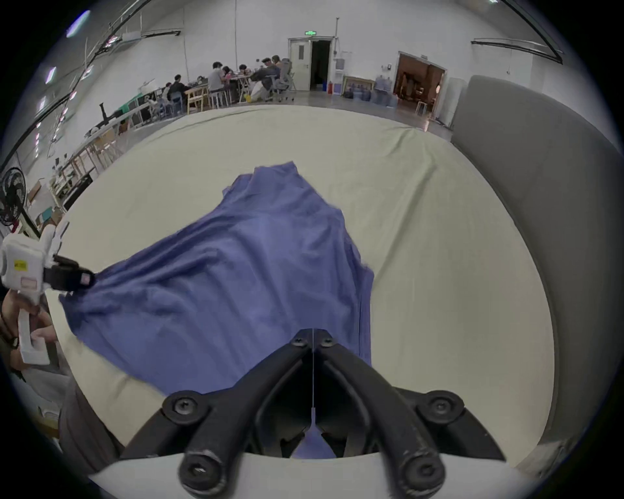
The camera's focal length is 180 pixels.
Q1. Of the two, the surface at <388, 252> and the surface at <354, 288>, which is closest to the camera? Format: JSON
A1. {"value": "surface at <354, 288>"}

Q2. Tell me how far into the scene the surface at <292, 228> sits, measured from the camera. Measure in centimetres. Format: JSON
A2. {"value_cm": 27.0}

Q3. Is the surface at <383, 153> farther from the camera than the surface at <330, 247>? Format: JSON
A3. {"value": true}

